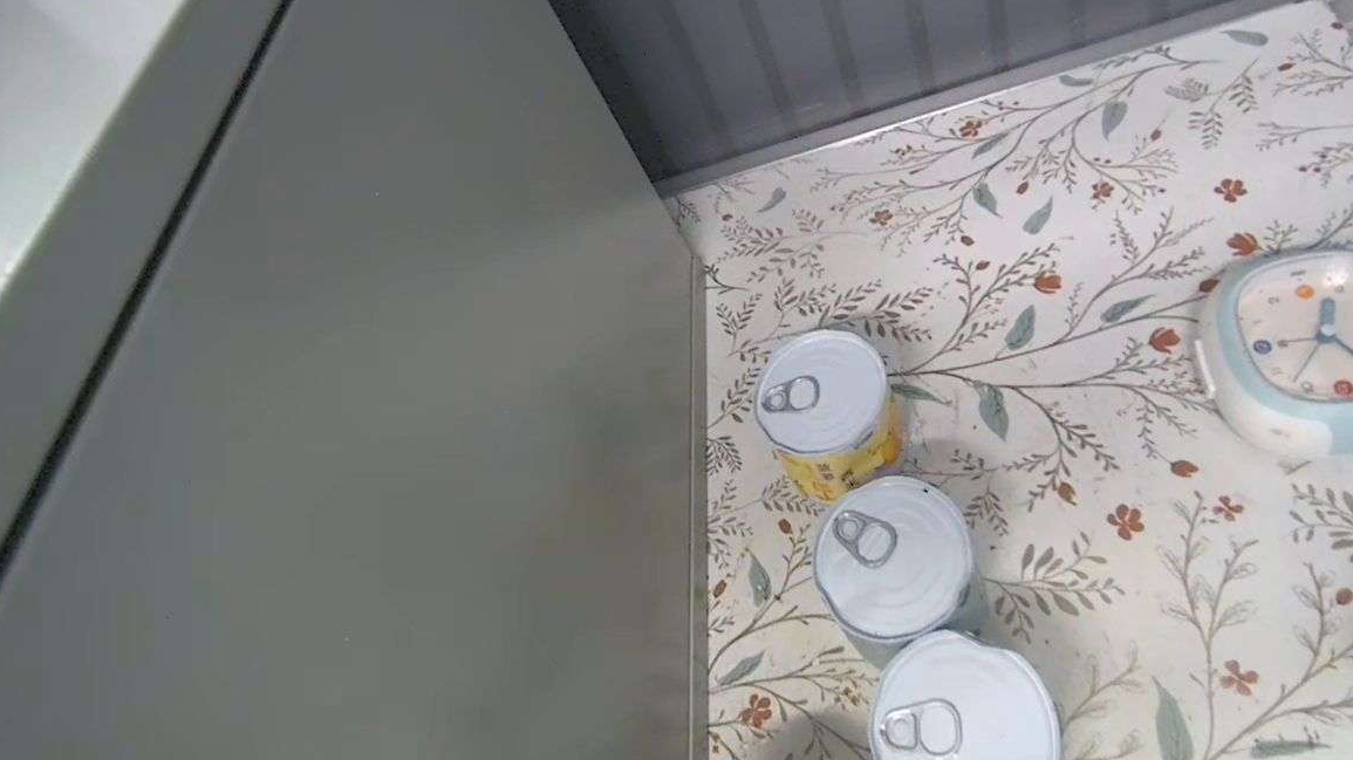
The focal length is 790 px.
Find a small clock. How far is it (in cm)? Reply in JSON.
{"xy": [1326, 344], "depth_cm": 37.9}
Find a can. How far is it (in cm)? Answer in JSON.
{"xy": [827, 412], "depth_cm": 42.1}
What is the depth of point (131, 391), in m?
0.166
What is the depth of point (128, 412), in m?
0.164
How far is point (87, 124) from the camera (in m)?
0.175
